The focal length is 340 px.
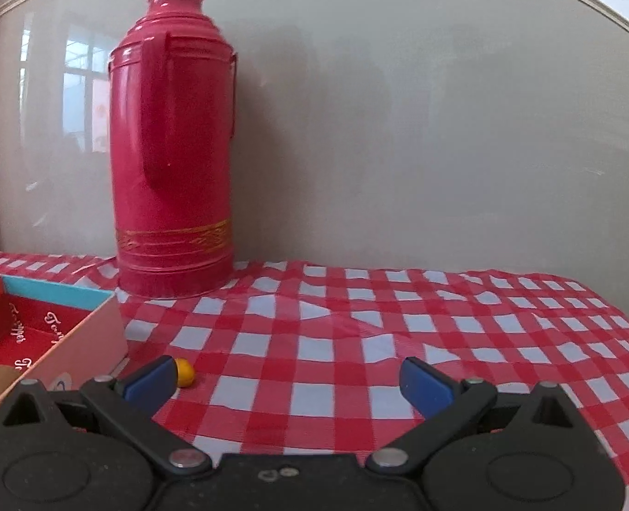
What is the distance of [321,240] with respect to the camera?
493 millimetres

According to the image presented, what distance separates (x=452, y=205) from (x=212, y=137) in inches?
13.35

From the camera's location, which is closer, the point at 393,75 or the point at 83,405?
the point at 83,405

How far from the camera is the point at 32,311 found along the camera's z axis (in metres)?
0.25

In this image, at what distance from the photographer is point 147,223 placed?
1.089 feet

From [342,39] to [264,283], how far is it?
348mm

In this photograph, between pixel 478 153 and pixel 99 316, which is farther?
pixel 478 153

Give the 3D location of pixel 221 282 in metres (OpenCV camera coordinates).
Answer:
(-0.109, 0.032, 0.397)

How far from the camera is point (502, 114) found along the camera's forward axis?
42.9 cm

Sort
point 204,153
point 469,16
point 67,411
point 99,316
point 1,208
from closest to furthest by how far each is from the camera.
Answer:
point 67,411 < point 99,316 < point 204,153 < point 469,16 < point 1,208

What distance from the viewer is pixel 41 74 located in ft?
1.33

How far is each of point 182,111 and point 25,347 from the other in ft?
0.91

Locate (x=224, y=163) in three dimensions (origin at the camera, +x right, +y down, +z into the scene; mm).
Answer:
(-101, -106, 373)

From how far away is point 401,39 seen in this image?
403 millimetres

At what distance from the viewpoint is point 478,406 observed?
0.07 metres

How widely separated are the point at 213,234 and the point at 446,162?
33.1 cm

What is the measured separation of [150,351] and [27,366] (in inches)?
4.69

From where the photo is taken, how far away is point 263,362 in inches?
10.47

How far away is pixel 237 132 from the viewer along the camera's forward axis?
449 mm

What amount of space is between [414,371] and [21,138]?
714 millimetres

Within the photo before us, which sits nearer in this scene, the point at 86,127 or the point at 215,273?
the point at 215,273

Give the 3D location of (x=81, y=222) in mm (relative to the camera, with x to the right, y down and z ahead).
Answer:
(-392, -63, 488)

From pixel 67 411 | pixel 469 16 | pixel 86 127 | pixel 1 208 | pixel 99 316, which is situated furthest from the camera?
pixel 1 208
